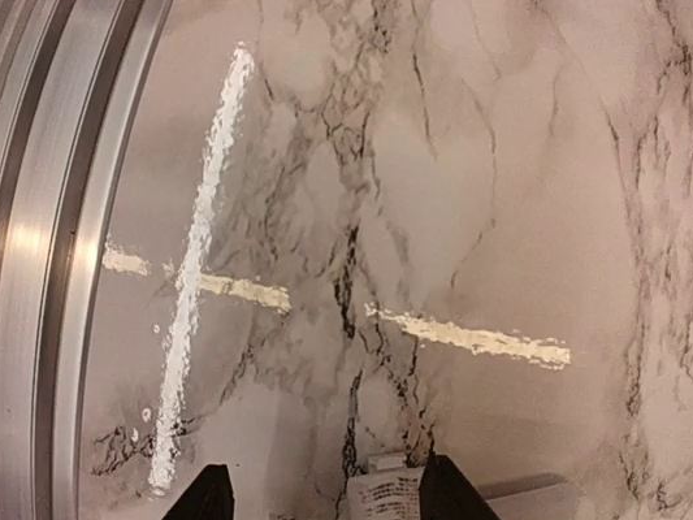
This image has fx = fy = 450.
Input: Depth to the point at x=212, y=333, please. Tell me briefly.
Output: Approximately 12.0 cm.
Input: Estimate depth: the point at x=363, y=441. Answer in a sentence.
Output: I'd say 12.2 cm.
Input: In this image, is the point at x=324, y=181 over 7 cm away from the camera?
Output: yes
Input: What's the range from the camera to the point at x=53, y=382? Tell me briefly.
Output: Roughly 11.8 cm from the viewpoint.
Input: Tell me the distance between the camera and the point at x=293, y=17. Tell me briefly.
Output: Approximately 12.2 cm.
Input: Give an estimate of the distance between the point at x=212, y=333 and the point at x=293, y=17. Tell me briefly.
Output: Close to 9.7 cm.
